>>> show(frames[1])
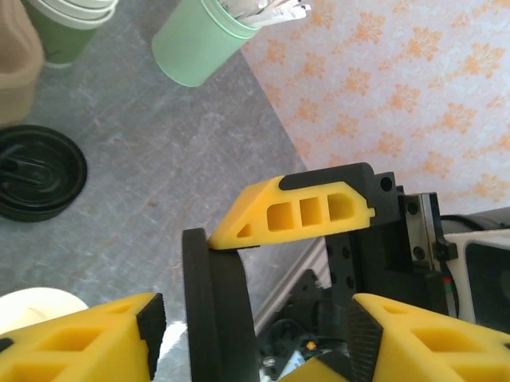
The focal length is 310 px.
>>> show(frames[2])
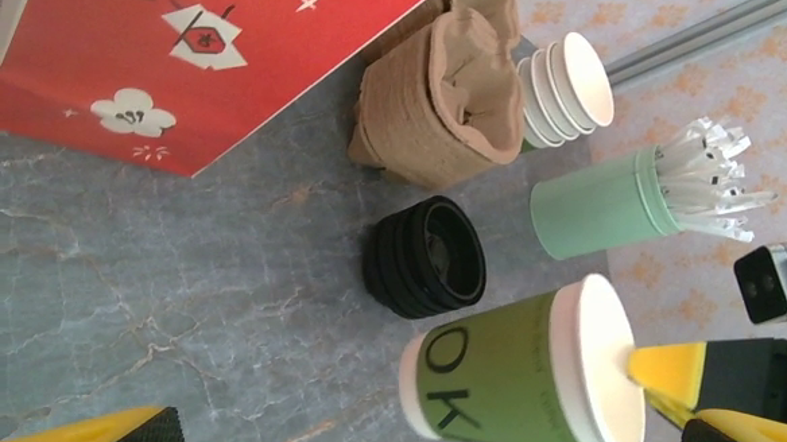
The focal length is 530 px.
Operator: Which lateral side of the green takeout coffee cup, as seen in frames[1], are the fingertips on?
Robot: Right.
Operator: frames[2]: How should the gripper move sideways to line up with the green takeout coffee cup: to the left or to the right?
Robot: Right.
